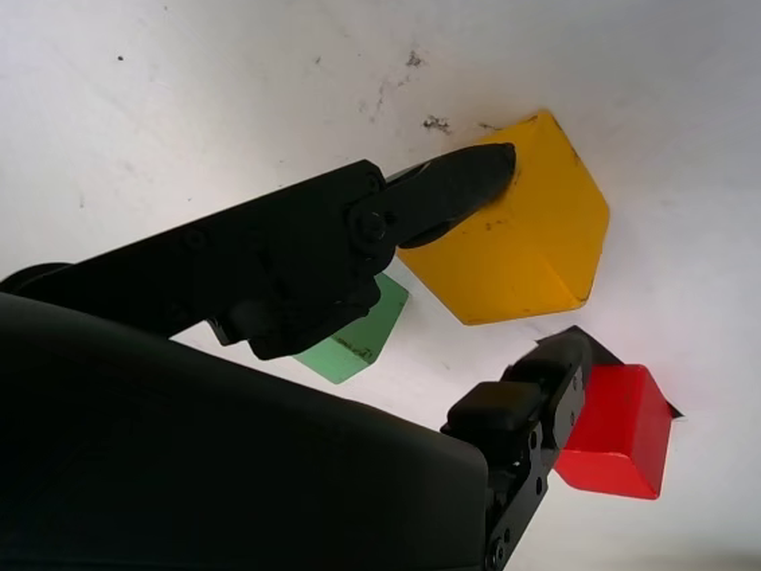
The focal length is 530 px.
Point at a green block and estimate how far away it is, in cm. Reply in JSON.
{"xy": [352, 343], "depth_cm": 25.0}
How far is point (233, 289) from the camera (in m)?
0.081
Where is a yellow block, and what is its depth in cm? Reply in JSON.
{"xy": [519, 245], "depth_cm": 14.6}
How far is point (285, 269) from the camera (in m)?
0.087
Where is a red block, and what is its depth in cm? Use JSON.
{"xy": [617, 431], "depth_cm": 23.5}
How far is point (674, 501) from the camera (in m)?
0.358
